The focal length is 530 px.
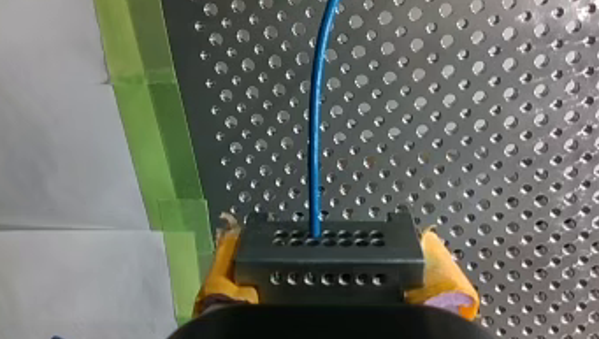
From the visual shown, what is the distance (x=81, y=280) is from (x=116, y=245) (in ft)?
0.18

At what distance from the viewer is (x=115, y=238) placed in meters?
0.45

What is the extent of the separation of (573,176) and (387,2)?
0.18 m

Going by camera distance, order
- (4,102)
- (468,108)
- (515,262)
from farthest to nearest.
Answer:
(4,102)
(515,262)
(468,108)

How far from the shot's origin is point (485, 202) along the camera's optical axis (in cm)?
38.7

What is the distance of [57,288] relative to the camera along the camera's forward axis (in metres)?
0.48

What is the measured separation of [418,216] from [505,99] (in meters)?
0.11

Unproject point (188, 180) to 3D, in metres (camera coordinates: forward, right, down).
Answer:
(0.417, -0.086, 0.008)

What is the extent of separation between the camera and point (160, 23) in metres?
0.38

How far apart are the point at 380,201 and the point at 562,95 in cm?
14.6

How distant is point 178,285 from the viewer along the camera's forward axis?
0.45 meters

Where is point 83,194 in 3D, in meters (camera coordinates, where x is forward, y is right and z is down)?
(0.437, -0.175, 0.020)

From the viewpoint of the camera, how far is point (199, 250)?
436mm

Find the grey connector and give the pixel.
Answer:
(329, 250)

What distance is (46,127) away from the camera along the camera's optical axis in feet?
1.39

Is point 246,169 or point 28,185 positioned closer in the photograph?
point 246,169

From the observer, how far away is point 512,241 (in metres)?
0.39
